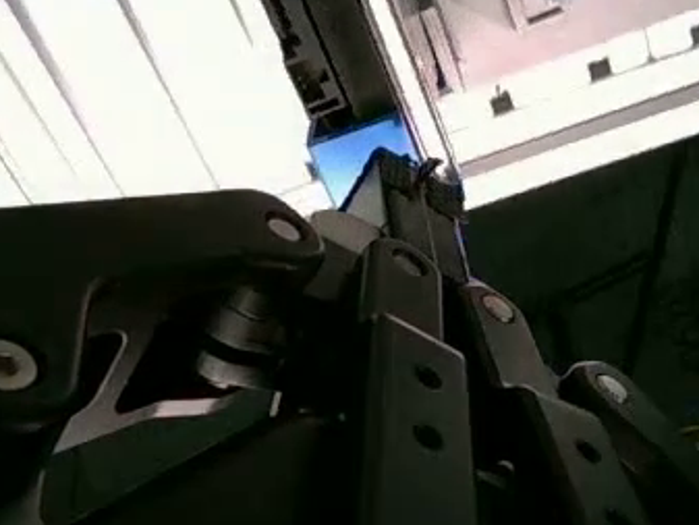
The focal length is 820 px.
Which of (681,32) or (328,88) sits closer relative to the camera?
(328,88)

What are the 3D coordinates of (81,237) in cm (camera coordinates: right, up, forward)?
(-3.0, 0.3, 9.1)

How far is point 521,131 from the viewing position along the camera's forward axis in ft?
1.103

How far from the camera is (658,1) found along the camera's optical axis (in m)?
0.298

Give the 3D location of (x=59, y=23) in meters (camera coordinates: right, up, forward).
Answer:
(-0.111, 0.091, 0.314)

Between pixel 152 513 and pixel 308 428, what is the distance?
0.072 ft

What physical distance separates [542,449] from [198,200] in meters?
0.054

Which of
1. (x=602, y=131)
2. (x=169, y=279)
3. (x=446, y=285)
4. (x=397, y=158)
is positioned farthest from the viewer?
(x=602, y=131)

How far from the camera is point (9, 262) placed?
0.270ft

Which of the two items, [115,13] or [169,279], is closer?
[169,279]

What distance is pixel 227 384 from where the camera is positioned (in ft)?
0.357

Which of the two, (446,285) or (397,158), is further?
(397,158)

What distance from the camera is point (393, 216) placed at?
143mm

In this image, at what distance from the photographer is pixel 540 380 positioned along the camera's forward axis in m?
0.114

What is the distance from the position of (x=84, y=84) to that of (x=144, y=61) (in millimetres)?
27

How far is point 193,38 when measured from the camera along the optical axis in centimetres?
31.6

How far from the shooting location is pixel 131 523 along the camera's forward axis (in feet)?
0.224

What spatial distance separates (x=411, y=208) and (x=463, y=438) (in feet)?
0.216

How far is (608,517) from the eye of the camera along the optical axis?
8.6 centimetres

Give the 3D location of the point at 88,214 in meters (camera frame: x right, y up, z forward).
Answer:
(-0.030, 0.006, 0.095)

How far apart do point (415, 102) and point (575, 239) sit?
3.770 feet

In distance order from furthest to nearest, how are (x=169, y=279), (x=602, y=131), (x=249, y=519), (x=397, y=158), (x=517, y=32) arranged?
1. (x=602, y=131)
2. (x=517, y=32)
3. (x=397, y=158)
4. (x=169, y=279)
5. (x=249, y=519)

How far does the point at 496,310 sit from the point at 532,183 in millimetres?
230
